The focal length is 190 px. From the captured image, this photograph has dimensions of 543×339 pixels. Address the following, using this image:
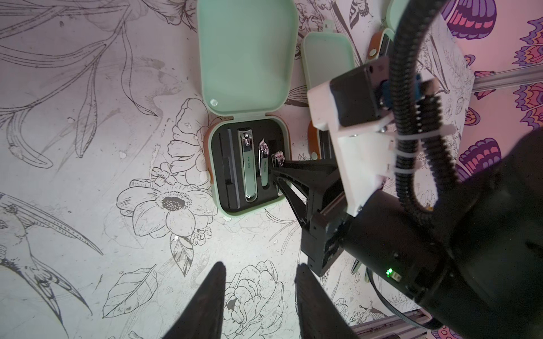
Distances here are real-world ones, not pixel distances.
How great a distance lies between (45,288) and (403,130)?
298 mm

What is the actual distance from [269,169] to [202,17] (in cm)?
16.2

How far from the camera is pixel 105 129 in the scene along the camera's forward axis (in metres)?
0.17

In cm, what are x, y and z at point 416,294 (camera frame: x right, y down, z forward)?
(9.8, 7.6, 12.0)

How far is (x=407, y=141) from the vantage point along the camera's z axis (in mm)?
111

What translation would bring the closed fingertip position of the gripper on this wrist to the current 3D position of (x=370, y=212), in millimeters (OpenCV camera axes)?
(80, -18, 46)

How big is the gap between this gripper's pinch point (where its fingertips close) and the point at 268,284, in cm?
22.0

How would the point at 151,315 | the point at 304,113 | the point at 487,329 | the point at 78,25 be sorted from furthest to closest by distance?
the point at 304,113 → the point at 151,315 → the point at 78,25 → the point at 487,329

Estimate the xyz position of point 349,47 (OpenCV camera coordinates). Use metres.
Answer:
(0.142, -0.182, 0.310)

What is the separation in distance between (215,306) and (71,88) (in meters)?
0.20

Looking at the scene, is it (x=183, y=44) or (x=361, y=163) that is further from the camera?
(x=183, y=44)

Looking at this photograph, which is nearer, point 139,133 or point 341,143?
point 341,143

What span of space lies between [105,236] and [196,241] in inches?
3.38

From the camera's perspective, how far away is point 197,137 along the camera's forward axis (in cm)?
21.4

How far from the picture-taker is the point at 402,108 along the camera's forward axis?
0.321 ft

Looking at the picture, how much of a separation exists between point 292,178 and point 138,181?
0.15 m

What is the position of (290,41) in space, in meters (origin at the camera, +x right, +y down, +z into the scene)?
(0.030, -0.128, 0.208)

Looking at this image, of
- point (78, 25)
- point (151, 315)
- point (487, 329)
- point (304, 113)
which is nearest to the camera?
point (487, 329)

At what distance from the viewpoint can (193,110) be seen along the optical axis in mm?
210

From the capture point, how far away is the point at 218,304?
0.08 metres

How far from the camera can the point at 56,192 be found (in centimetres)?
16.3

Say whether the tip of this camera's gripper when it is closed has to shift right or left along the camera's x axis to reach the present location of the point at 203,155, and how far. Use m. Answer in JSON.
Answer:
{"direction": "left", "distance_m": 0.068}

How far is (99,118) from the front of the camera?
0.565 feet

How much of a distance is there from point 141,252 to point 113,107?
0.451 feet

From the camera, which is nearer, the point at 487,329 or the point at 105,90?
the point at 487,329

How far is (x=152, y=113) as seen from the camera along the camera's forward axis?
19.2 cm

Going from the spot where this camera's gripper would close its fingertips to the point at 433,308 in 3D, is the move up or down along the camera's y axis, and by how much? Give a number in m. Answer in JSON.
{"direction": "down", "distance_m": 0.031}
